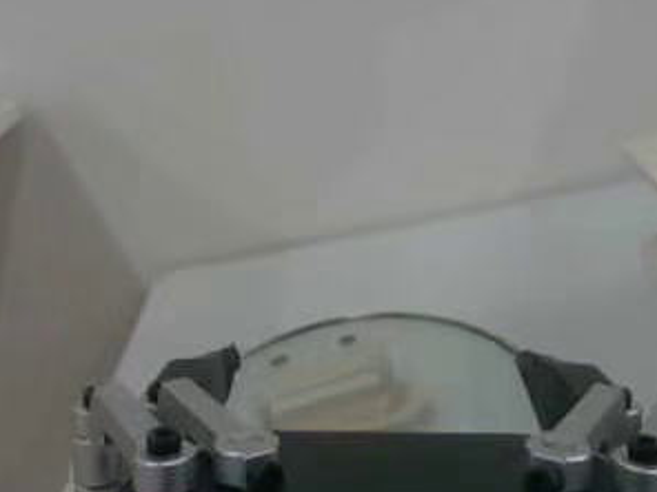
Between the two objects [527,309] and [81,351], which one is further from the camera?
[81,351]

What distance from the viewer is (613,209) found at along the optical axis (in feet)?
2.106

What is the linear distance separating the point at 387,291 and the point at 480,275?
79 mm

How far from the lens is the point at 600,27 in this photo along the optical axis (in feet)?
2.005

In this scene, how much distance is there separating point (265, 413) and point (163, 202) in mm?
322

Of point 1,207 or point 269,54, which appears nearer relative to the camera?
point 269,54

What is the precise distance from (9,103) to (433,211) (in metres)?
0.405

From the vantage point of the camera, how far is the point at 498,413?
1.547 ft

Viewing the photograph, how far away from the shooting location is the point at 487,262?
0.622 m

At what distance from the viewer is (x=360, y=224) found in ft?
2.357

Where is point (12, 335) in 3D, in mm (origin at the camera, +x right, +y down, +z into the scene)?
(-336, 94, 797)

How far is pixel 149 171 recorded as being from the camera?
2.290ft

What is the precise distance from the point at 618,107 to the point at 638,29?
7.2 centimetres

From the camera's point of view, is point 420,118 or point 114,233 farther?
point 114,233

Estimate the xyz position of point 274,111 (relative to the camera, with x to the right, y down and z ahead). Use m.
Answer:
(-0.050, -0.123, 0.662)

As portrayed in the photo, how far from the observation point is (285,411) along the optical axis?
0.452 meters

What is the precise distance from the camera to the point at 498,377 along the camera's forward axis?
0.498 metres

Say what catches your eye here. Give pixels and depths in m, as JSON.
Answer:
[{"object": "cover", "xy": [322, 384], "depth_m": 0.454}]
